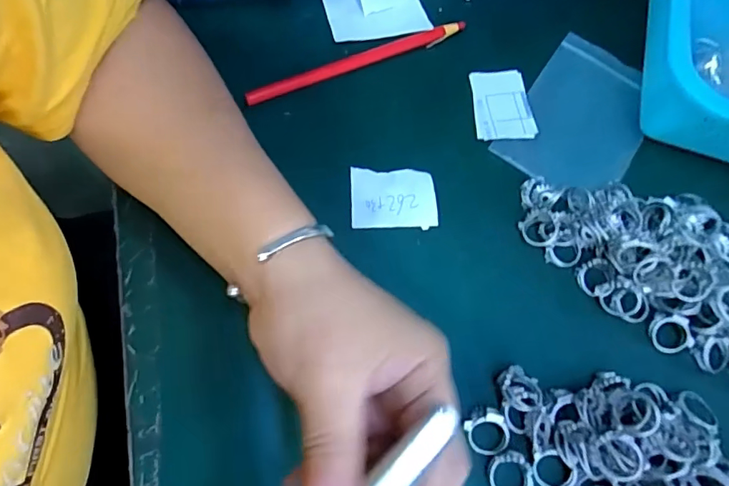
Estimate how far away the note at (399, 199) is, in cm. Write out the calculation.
Edge pixels: (350, 199), (436, 200)
True size across the line of sight ≈ 5.4 cm
Size in the image = √((436 − 350)² + (200 − 199)²) = 86 px
Focal length ≈ 490 px
Depth = focal length × true size / size in the image = 490 × 5.4 / 86 = 30.8 cm
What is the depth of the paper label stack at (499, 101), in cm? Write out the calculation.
Edge pixels: (504, 70), (504, 140)
True size across the line of sight ≈ 4.7 cm
Size in the image = 140 − 70 = 70 px
Depth = focal length × true size / size in the image = 490 × 4.7 / 70 = 32.9 cm
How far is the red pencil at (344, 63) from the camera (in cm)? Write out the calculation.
Edge pixels: (245, 100), (465, 26)
True size across the line of sight ≈ 16.2 cm
Size in the image = √((465 − 245)² + (100 − 26)²) = 232 px
Depth = focal length × true size / size in the image = 490 × 16.2 / 232 = 34.2 cm
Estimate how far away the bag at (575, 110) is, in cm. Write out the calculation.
Edge pixels: (608, 52), (529, 177)
True size across the line of sight ≈ 9.9 cm
Size in the image = √((608 − 529)² + (177 − 52)²) = 148 px
Depth = focal length × true size / size in the image = 490 × 9.9 / 148 = 32.8 cm
